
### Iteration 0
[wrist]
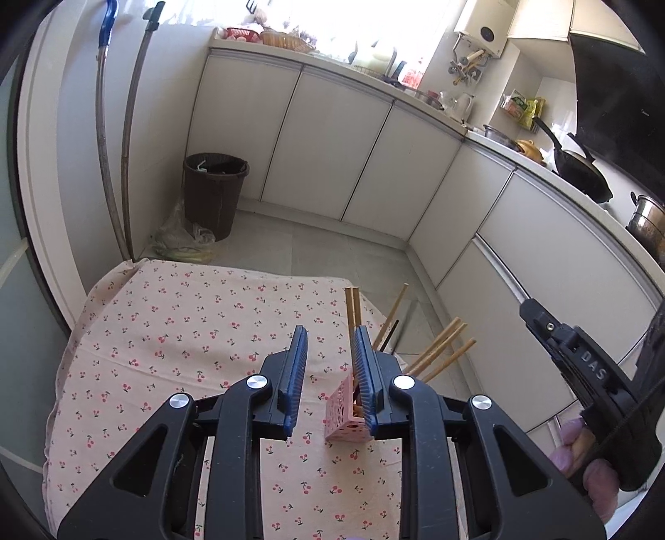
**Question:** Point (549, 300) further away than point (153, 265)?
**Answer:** Yes.

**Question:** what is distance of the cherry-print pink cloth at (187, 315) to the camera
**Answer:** 38.1 cm, roughly.


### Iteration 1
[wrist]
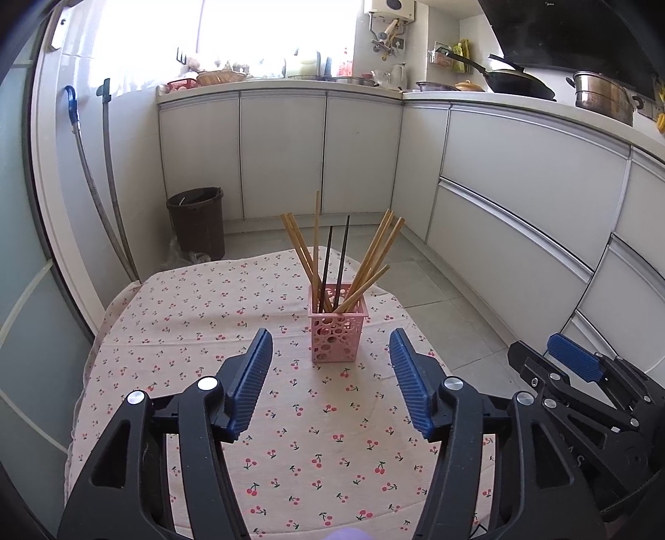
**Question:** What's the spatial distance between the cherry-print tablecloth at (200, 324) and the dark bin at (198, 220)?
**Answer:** My estimate is 64.6 cm.

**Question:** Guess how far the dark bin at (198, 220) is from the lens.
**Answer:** Its depth is about 90.6 cm.

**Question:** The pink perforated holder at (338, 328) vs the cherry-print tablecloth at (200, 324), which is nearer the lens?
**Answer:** The pink perforated holder is nearer.

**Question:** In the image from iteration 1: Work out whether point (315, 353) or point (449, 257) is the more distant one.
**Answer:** Point (449, 257) is more distant.

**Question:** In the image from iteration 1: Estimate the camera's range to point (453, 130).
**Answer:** Close to 80.5 cm.

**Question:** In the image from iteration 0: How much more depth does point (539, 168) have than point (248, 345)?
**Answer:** Approximately 20.8 cm.

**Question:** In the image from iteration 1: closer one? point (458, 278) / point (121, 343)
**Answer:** Point (121, 343) is nearer.

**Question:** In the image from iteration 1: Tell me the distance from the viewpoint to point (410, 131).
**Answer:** I'd say 108.3 cm.

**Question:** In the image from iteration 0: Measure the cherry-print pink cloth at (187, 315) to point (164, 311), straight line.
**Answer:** I'd say 4.4 cm.

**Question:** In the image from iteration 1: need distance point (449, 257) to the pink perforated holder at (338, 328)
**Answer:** Close to 80.5 cm.

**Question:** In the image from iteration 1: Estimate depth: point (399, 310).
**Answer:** Somewhere near 48.5 cm.

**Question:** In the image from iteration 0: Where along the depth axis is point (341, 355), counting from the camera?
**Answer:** Close to 43.7 cm.

